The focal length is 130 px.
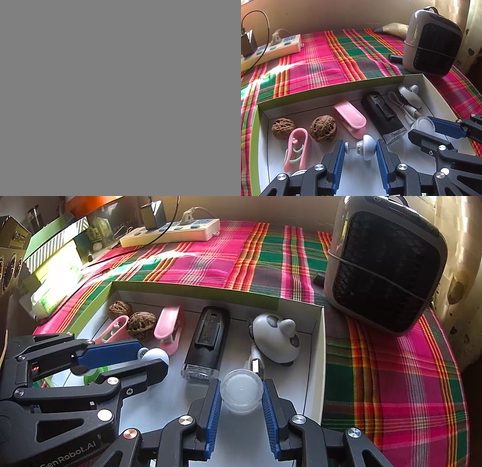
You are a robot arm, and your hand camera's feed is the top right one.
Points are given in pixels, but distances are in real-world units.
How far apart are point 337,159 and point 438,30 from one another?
0.237m

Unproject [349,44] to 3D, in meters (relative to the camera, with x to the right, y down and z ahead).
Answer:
(-0.032, -0.143, 0.312)

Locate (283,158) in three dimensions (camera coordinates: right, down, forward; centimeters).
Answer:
(-8.8, 6.6, 11.1)

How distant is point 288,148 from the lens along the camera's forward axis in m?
0.104

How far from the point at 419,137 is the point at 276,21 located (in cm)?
53.8

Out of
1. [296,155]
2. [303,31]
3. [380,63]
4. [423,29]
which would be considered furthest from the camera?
[303,31]

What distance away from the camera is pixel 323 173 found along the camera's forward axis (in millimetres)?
69

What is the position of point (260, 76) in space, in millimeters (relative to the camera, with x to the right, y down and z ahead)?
(-216, -54, 206)

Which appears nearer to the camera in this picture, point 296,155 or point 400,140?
point 296,155

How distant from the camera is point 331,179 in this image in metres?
0.066

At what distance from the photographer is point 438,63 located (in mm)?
210

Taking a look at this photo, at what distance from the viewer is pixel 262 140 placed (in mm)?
109

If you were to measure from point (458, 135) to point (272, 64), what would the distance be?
0.358 metres

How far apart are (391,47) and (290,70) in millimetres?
262

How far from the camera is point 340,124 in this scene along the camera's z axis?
14.9 cm

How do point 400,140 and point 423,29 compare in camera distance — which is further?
point 423,29

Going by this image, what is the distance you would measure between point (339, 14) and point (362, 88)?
39.9cm

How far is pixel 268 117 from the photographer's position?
0.136 metres

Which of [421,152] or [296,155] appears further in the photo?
[421,152]

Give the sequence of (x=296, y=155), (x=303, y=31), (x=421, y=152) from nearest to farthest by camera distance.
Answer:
1. (x=296, y=155)
2. (x=421, y=152)
3. (x=303, y=31)

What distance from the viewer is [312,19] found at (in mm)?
379

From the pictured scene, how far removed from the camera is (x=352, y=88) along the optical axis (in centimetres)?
15.7

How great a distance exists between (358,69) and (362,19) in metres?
0.338
